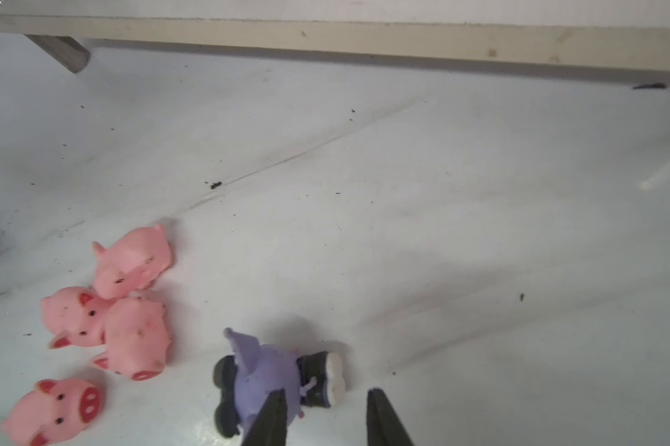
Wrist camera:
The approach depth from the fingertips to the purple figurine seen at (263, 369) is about 3.0 cm.
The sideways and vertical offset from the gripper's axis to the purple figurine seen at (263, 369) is 2.4 cm left and 2.1 cm down.
